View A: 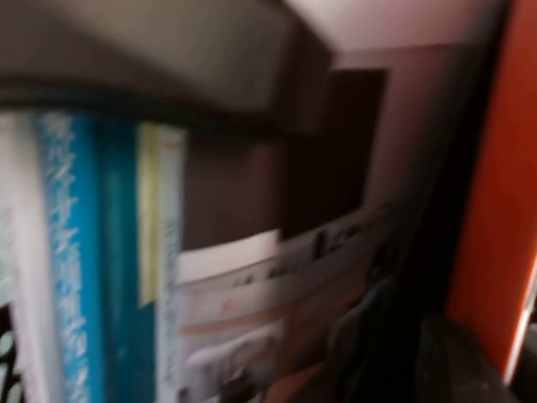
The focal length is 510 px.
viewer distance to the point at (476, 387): 0.081m
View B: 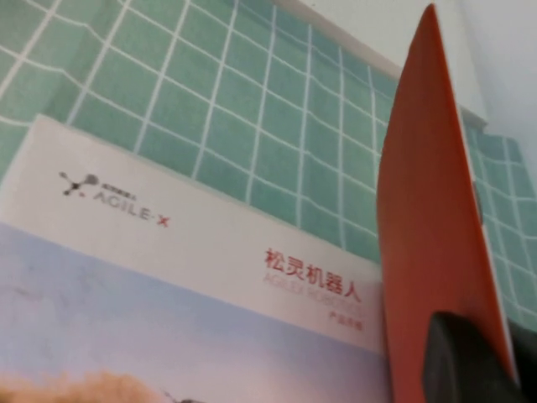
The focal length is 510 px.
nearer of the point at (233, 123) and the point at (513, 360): the point at (513, 360)
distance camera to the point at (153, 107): 0.302m
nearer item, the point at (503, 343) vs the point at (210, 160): the point at (503, 343)
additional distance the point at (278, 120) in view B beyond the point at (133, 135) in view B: 0.081m
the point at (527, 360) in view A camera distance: 0.094m
